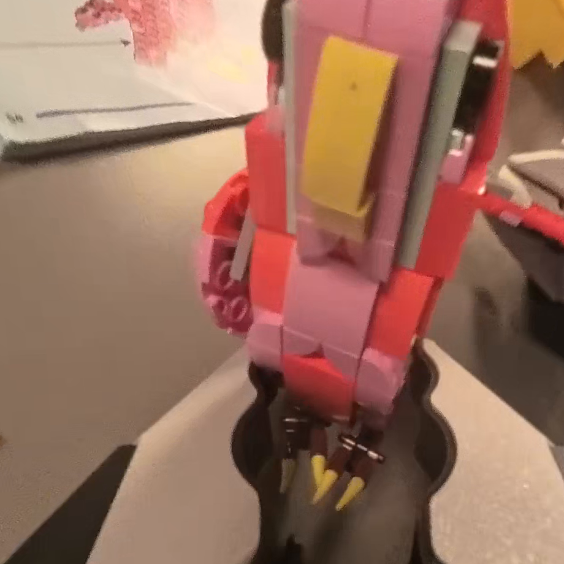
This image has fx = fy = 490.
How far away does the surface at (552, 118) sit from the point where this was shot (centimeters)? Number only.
43
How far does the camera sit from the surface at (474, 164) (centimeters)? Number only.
8
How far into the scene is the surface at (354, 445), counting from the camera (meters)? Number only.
0.13
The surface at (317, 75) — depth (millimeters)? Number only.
71
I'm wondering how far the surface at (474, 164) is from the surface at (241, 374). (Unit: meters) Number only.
0.07
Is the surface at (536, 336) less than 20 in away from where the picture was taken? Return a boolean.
True
